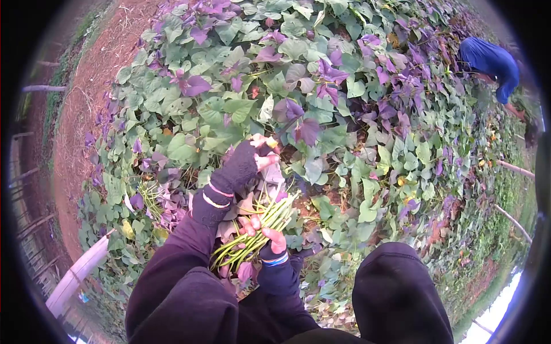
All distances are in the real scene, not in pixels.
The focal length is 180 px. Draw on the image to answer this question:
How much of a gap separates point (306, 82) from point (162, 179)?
0.75 meters

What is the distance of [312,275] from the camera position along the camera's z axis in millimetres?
1015

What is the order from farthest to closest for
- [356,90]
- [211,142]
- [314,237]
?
[314,237] > [356,90] > [211,142]

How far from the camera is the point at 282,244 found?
35.4 cm

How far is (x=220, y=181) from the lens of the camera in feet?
1.05

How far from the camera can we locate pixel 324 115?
27.76 inches

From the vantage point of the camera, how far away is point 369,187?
2.615ft

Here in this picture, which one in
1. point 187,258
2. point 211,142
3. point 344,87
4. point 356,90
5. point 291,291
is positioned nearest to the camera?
point 187,258

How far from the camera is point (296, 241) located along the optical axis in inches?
36.02

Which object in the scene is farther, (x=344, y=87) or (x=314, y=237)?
(x=314, y=237)

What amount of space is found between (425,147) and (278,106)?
0.84 metres

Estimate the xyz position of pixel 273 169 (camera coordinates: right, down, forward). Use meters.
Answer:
(-0.016, -0.017, 0.430)

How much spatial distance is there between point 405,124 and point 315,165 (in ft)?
1.86

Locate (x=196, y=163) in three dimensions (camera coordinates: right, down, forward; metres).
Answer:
(-0.391, -0.057, 0.765)

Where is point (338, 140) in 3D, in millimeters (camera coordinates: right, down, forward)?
(255, -154, 730)

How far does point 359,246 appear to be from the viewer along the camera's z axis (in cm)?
79.6

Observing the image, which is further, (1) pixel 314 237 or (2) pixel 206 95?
(1) pixel 314 237

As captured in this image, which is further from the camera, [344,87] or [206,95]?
[344,87]

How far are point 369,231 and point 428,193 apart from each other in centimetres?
47.0

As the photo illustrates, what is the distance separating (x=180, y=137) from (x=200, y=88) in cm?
18.8

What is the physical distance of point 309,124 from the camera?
57.2cm

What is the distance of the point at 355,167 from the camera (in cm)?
85.7

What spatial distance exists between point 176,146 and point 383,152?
94.9 cm
